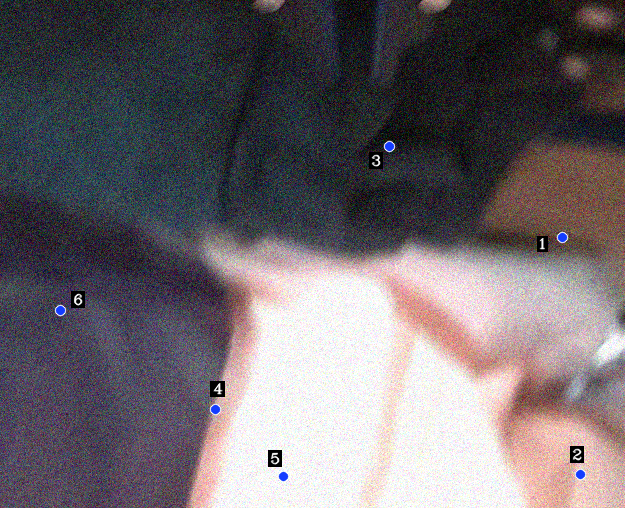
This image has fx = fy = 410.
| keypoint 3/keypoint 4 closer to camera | keypoint 3 |
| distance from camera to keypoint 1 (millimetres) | 267 |
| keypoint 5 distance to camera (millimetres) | 206 |
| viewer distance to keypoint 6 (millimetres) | 188 |
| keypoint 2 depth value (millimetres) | 205 |
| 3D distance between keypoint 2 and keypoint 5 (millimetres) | 199 |
